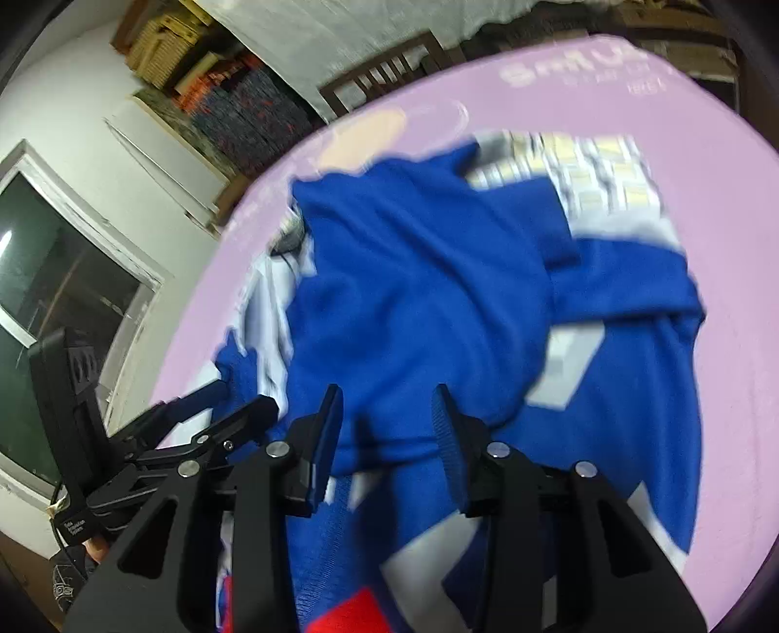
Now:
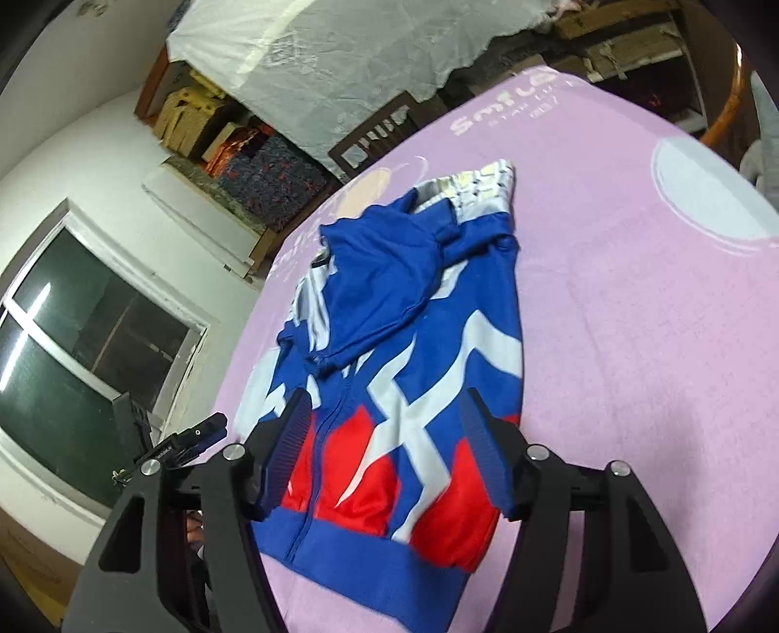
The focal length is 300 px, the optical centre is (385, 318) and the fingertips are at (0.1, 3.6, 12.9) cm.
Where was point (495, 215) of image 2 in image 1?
[673, 258]
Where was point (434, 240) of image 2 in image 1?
[541, 263]
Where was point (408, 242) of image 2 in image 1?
[478, 248]
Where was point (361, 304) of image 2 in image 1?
[364, 359]
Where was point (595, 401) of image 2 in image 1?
out of view
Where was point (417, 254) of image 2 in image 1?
[506, 284]
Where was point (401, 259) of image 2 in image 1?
[464, 282]
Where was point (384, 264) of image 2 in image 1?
[416, 280]
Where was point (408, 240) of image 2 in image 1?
[478, 243]
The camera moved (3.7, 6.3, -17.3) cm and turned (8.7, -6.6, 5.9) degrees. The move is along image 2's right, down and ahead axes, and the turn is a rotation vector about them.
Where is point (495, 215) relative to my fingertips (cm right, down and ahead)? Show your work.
Match in image 1: (673, 258)
Lens distortion: too large to triangulate
Depth by eye ≈ 25.1 cm
Right of the camera ≈ 10.1 cm
Down from the camera ≈ -9.5 cm
From the fingertips = (right, down, depth) - fingertips = (10.1, -9.5, 25.1) - (0.1, 3.6, 12.9) = (10.0, -13.1, 12.2) cm
If I closed now, would that point be between the fingertips? no
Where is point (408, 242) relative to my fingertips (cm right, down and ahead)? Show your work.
Match in image 1: (478, 248)
Lens distortion: small
Without the rotation = (478, 248) rotated by (-8.7, 6.6, -5.9) degrees = (509, 282)
Shift in x = 509 - 408 = 101 px
Pixels from centre = 509 - 385 = 124 px
Depth = (focal length × move right - pixels from centre × move ahead) / shift = (300 × 3.7 - 124 × (-17.3)) / 101 = (1110 - (-2145.2)) / 101 = 3255.2 / 101 = 32.2 cm
Right of the camera ≈ 2.5 cm
Down from the camera ≈ -8.5 cm
From the fingertips = (right, down, depth) - fingertips = (2.5, -8.5, 32.2) - (0.1, 3.6, 12.9) = (2.4, -12.1, 19.3) cm
If I closed now, would that point be between the fingertips? no
